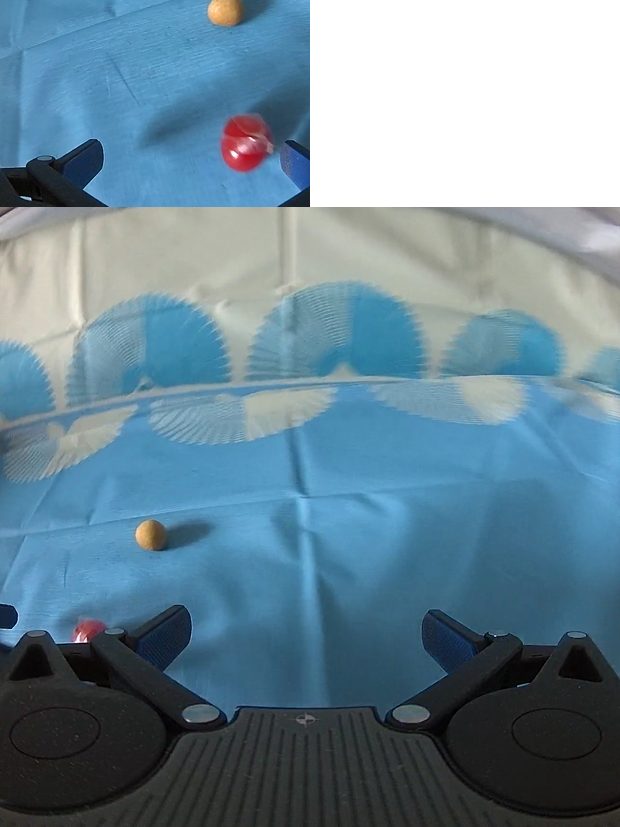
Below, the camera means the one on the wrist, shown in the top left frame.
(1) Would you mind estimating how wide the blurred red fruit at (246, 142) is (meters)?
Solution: About 0.028 meters.
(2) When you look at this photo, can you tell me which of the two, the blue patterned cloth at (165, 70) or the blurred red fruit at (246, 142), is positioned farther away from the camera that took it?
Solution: The blue patterned cloth.
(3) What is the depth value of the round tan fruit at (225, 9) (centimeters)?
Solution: About 20.3 centimeters.
